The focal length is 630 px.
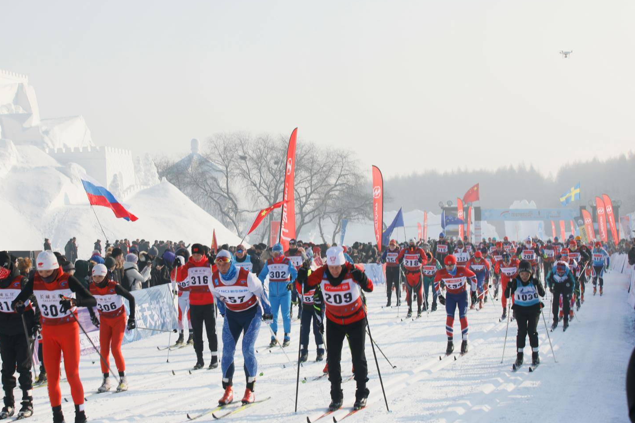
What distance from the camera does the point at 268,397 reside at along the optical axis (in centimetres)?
867

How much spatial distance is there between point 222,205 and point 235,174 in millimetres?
3660

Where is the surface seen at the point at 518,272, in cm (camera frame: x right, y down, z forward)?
(362, 109, 1143)

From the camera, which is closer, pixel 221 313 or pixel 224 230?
pixel 221 313

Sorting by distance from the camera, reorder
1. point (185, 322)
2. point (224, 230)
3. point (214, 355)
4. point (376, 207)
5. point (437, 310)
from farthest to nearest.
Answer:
1. point (224, 230)
2. point (376, 207)
3. point (437, 310)
4. point (185, 322)
5. point (214, 355)

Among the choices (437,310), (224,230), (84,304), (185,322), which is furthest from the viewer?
(224,230)

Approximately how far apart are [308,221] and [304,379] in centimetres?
5014

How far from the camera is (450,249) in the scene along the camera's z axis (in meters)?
34.0

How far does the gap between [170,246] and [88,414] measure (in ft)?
55.0

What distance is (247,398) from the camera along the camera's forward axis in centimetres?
826

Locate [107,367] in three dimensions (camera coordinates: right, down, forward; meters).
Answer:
(-3.17, 2.36, 9.47)

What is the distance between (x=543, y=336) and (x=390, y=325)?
3736mm

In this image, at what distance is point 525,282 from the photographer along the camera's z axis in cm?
1116

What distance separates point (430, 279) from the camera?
19.2 m

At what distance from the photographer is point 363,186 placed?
64938 millimetres

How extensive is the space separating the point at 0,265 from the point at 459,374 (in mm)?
7048

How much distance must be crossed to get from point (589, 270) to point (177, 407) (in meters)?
23.2

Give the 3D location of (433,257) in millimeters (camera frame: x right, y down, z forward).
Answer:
(3586, 1440, 19583)

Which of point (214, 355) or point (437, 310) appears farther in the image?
point (437, 310)

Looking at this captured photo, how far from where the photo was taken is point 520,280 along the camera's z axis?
11.2m

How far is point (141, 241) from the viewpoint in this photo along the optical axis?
27919mm

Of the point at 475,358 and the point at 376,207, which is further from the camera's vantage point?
the point at 376,207

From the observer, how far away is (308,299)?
35.9ft
